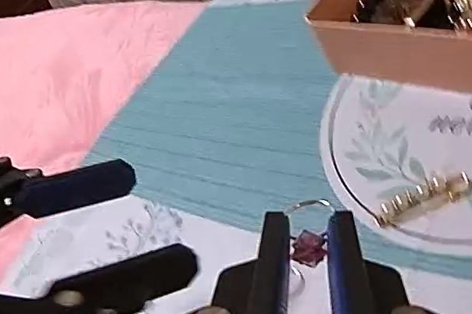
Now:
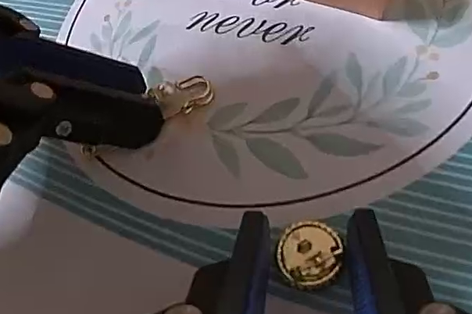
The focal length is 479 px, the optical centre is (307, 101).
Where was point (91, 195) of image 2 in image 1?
[389, 249]
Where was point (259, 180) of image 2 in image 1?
out of view
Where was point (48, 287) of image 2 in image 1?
hidden
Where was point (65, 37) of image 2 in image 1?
[327, 142]
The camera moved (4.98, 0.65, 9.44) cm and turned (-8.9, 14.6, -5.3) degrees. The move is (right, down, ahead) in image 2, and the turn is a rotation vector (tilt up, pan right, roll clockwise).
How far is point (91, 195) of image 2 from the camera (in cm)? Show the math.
Same point in image 1: (389, 249)
Lens distortion: too large to triangulate
Estimated depth ≈ 15.2 cm
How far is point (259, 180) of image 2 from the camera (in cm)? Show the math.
Same point in image 1: out of view, so can't triangulate
Estimated depth ≈ 14.7 cm
